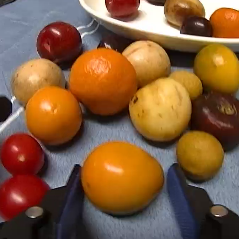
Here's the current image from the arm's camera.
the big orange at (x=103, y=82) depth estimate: 13.0 centimetres
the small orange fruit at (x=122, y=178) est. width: 3.9 centimetres
